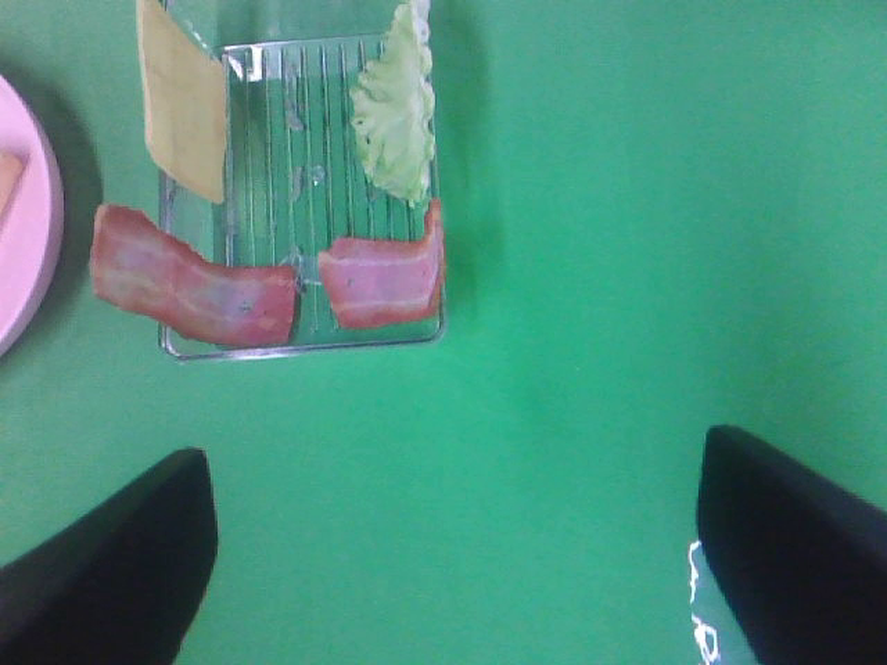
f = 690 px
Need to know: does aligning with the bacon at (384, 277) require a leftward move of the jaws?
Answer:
Yes
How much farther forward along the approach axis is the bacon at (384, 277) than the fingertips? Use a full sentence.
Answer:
Measured along the approach axis, the fingertips are short of the bacon at (384, 277) by 24.8cm.
